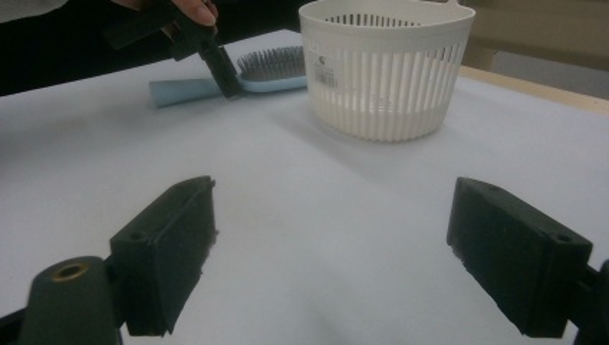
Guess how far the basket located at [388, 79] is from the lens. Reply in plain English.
It's about 0.254 m away.
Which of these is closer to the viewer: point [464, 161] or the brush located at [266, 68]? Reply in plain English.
Point [464, 161] is closest.
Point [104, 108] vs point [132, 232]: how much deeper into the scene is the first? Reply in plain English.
About 0.317 m further away.
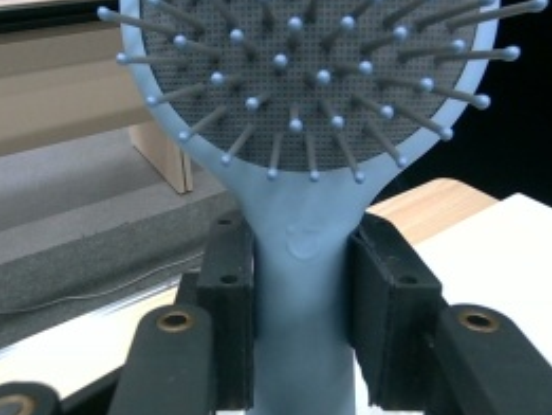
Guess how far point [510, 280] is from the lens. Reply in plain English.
It's about 0.427 m away.
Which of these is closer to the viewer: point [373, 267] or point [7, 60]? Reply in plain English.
Point [373, 267] is closest.
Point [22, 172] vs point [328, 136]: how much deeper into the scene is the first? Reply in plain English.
About 1.936 m further away.
